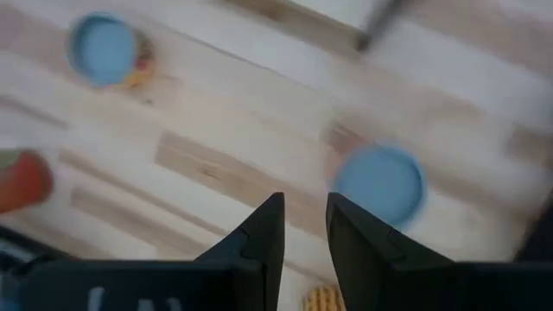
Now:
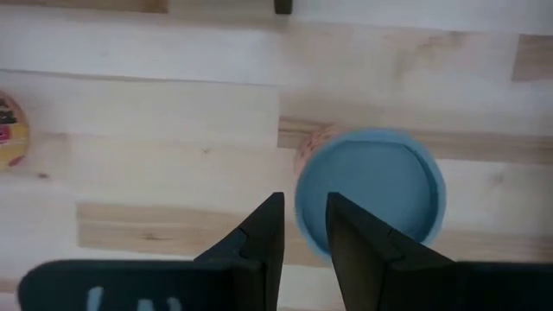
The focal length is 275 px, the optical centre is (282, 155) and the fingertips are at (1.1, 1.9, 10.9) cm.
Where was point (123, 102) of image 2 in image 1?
[225, 70]
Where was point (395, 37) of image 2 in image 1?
[427, 94]
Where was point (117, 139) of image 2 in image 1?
[210, 95]
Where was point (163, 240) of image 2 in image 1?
[214, 178]
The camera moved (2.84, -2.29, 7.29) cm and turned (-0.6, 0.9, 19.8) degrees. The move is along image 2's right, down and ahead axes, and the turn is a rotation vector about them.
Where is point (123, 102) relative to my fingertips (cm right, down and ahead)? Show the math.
Same point in image 1: (225, 70)
Lens distortion: small
Without the rotation = (225, 70) rotated by (0.6, -0.9, -19.8) degrees = (194, 92)
Parallax in x = 194 - 123 = 71 px
Pixels from centre = 194 - 282 = -88 px
Depth = (focal length * move right - pixels from centre * move ahead) / parallax = (275 * 2.84 - (-88) * 7.29) / 71 = (781 - (-641.52)) / 71 = 1422.52 / 71 = 20.0 cm
Right of the camera = (x - centre x) * depth / focal length = (123 - 282) * 20.0 / 275 = -11.6 cm
Down from the camera = (y - centre y) * depth / focal length = (102 - 155) * 20.0 / 275 = -3.9 cm
Offset = (right, down, depth) - fingertips = (-11.6, -3.9, 20.0) - (1.1, 1.9, 10.9) = (-12.7, -5.8, 9.1) cm
Is that point where the fingertips would close? no
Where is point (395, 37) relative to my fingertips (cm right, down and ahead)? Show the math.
Same point in image 1: (427, 94)
Lens distortion: small, but the point shifts too little to triangulate reliably
Depth by eye ~ 18.9 cm
Right of the camera = (x - centre x) * depth / focal length = (395 - 282) * 18.9 / 275 = 7.8 cm
Down from the camera = (y - centre y) * depth / focal length = (37 - 155) * 18.9 / 275 = -8.1 cm
Offset = (right, down, depth) - fingertips = (7.8, -8.1, 18.9) - (1.1, 1.9, 10.9) = (6.7, -10.0, 8.0) cm
Is that point where the fingertips would close? no
